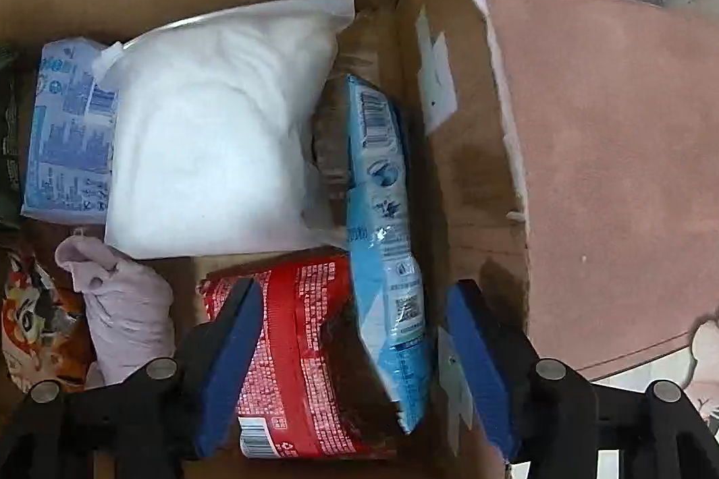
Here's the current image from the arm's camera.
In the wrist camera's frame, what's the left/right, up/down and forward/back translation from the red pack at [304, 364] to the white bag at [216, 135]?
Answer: Left: 0.030 m, up: 0.091 m, back: 0.012 m
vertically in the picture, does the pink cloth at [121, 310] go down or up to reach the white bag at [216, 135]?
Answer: Up
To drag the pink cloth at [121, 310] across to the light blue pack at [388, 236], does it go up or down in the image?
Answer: Up
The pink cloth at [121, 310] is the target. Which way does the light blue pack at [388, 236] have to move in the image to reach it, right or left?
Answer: Left
